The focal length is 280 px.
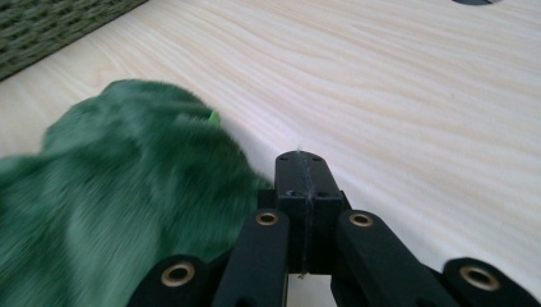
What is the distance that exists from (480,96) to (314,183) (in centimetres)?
16.6

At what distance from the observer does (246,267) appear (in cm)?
5.4

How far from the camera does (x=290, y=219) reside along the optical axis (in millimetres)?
77

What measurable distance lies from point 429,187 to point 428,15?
6.44 inches

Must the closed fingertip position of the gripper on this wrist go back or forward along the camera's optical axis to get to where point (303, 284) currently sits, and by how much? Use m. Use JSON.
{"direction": "forward", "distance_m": 0.022}

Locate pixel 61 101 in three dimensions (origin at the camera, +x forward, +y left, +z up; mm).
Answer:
(247, 187, 46)

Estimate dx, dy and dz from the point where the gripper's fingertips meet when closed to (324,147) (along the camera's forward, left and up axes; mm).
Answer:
(66, -26, 10)

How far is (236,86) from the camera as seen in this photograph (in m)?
0.222

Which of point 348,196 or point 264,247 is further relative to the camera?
point 348,196

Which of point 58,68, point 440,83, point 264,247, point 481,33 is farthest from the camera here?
point 58,68

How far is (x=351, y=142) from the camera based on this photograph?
17.8 cm

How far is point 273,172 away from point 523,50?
0.653ft

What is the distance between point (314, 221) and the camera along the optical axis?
0.076 metres

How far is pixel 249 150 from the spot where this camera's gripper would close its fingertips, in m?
0.078

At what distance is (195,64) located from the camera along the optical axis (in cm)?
24.6

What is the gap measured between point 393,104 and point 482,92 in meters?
0.058

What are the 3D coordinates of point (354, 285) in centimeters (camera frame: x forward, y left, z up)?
(6.4, -1.9, -3.0)

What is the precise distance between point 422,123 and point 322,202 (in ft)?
0.446

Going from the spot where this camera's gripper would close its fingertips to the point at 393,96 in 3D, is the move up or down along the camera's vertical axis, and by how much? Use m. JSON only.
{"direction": "up", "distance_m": 0.046}

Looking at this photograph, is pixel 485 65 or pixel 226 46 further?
pixel 226 46

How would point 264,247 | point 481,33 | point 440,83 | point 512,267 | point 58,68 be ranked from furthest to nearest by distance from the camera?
point 58,68
point 481,33
point 440,83
point 512,267
point 264,247

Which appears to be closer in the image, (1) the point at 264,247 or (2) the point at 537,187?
(1) the point at 264,247

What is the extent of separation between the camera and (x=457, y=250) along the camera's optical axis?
0.442 feet

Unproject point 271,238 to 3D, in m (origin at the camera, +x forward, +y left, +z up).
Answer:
(0.063, 0.000, -0.019)

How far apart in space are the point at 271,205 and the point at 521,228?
0.135 meters

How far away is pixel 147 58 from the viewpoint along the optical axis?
0.861 ft

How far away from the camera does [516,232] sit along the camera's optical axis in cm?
13.5
